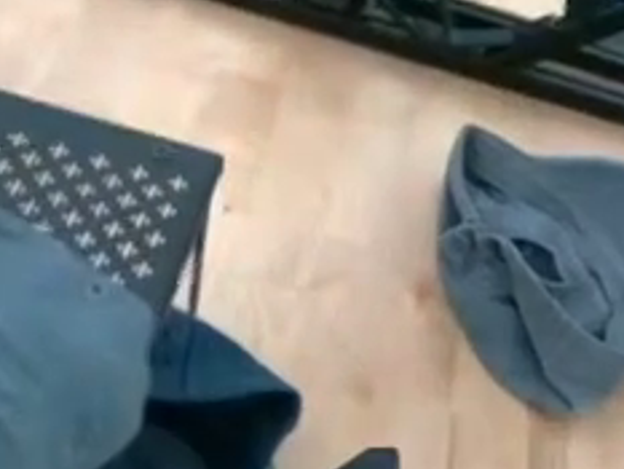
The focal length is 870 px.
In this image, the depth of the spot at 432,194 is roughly 61cm.
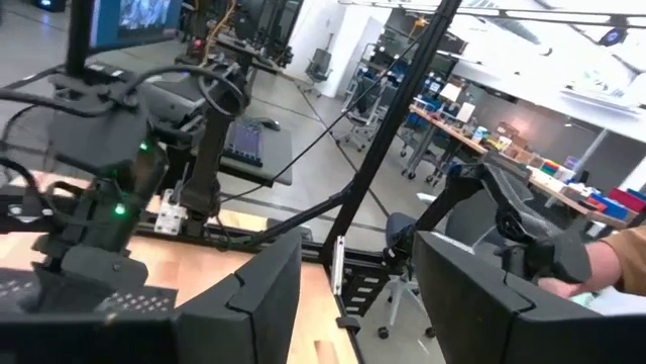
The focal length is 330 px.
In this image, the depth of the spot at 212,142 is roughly 65cm.
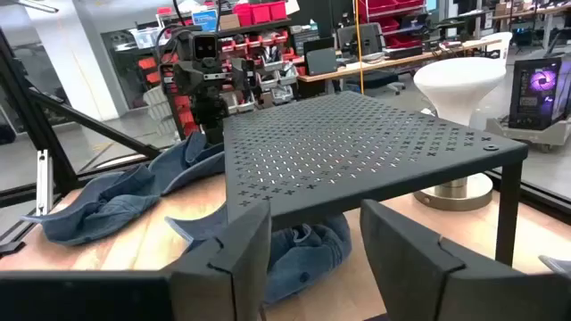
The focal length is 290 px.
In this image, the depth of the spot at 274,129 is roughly 36cm.
